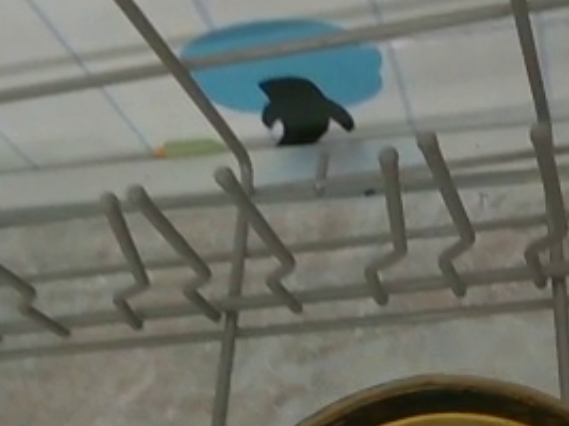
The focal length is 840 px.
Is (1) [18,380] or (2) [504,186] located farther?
(1) [18,380]

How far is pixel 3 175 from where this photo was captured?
440 mm

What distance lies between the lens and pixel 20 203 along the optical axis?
0.422m

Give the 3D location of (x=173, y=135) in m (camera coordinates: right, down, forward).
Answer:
(-0.050, -0.037, 0.403)

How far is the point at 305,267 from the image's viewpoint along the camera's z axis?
1.086 ft

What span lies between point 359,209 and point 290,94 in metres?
0.062

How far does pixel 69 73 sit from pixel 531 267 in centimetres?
21.5

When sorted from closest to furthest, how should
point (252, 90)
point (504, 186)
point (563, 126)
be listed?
point (504, 186) < point (563, 126) < point (252, 90)

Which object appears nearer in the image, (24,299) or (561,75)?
(561,75)

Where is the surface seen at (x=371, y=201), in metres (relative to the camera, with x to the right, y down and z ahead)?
(0.036, -0.005, 0.337)

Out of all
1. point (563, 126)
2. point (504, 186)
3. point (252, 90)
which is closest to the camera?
point (504, 186)

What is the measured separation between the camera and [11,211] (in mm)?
379

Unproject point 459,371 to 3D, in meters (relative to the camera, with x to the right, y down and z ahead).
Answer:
(0.061, 0.055, 0.285)

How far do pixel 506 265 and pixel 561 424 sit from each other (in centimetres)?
21.5

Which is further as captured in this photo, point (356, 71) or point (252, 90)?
point (252, 90)

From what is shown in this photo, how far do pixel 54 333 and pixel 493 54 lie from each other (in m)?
0.208

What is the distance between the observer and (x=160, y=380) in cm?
33.1

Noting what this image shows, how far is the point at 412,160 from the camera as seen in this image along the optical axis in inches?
13.68

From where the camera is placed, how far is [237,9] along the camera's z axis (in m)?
0.323

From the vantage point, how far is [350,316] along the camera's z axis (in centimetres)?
31.3

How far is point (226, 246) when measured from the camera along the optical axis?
34.9 cm

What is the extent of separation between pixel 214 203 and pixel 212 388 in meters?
0.082

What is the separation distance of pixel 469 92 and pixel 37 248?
19.6 centimetres
